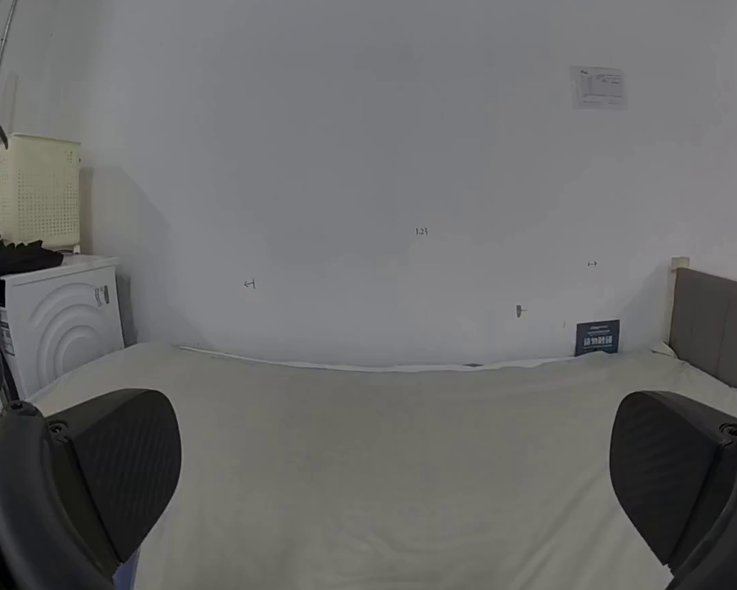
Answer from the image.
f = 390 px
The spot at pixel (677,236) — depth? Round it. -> ~114 centimeters.
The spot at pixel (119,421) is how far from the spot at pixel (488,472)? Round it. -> ~79 centimeters.
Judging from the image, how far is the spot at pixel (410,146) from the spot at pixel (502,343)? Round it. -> ~76 centimeters.
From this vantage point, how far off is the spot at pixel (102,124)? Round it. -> ~142 centimeters.
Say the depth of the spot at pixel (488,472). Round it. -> ~72 centimeters.
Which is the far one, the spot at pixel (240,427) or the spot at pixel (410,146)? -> The spot at pixel (410,146).
